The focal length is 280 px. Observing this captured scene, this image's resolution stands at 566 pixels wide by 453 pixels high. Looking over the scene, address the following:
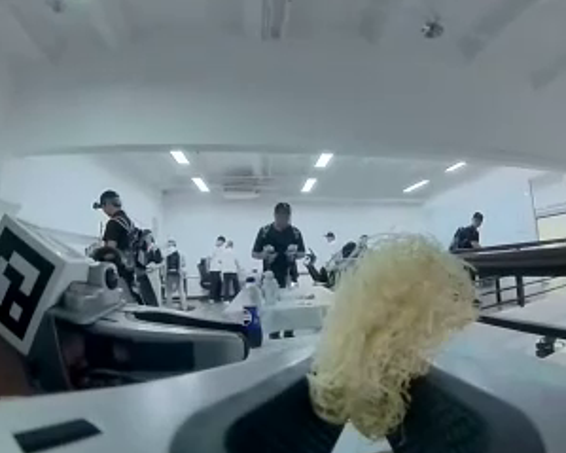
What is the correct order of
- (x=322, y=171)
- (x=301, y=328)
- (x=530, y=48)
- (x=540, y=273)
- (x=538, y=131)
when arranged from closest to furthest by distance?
(x=540, y=273)
(x=301, y=328)
(x=530, y=48)
(x=538, y=131)
(x=322, y=171)

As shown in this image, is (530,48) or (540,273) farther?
(530,48)

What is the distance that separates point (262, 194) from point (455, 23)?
4591 mm

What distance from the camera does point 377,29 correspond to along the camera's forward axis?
2.81 meters

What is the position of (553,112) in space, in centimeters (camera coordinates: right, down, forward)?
(447.3, -194.8, 322.5)

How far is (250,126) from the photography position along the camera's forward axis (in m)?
2.99

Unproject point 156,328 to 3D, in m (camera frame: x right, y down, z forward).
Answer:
(-0.089, 0.069, 0.196)

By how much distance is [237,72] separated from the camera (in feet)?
9.77

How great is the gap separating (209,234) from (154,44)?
3.80 m

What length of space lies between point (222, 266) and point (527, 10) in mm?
6681

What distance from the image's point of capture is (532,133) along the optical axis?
10.543ft

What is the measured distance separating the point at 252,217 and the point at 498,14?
5.49 metres

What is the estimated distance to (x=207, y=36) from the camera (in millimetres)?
2957

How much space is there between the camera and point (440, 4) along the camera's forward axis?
7.711 feet

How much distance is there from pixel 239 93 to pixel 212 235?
11.827 ft

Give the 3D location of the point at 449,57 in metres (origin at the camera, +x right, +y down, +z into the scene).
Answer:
(2.192, -2.368, 3.114)

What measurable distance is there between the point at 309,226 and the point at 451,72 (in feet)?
12.34

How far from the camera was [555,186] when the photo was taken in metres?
3.88

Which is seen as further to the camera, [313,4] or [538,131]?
[538,131]

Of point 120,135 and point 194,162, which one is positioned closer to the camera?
point 120,135

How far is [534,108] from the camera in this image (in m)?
3.21

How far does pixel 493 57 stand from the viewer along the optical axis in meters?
2.93

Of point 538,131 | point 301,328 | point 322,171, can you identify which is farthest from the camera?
point 322,171
